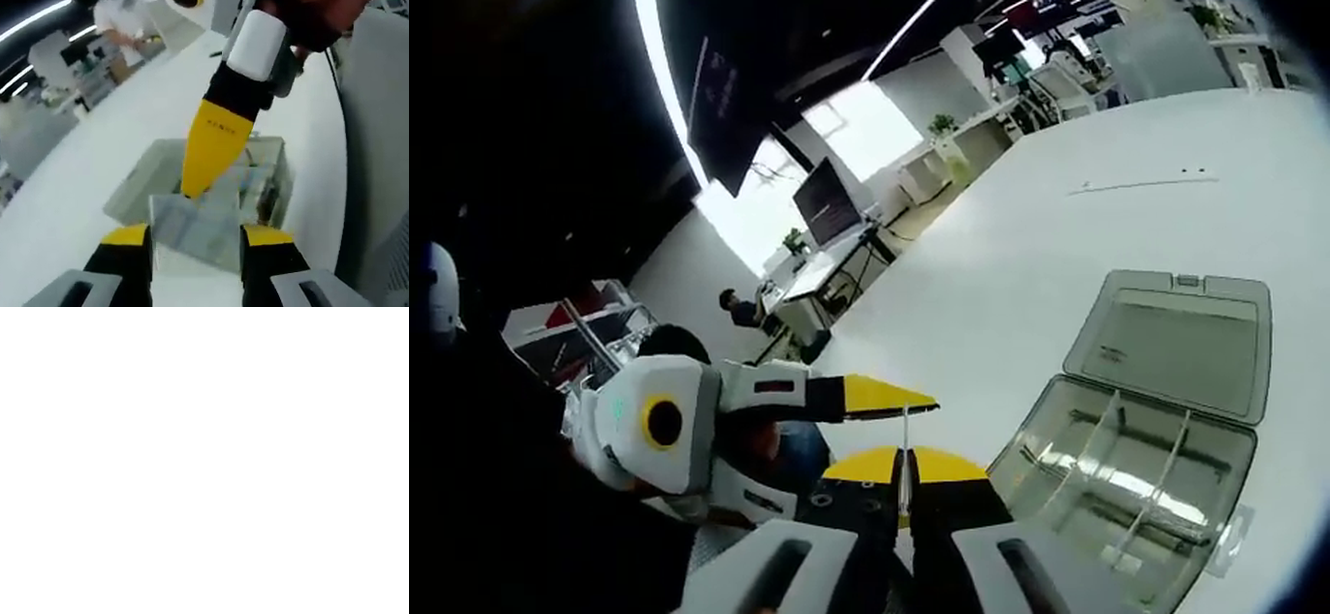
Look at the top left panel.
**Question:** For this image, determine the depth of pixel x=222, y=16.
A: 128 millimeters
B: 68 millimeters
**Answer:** A

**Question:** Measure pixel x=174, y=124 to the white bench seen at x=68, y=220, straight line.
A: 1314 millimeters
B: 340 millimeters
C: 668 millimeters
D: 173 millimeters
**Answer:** B

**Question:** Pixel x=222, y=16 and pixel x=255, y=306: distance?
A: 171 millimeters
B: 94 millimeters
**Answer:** A

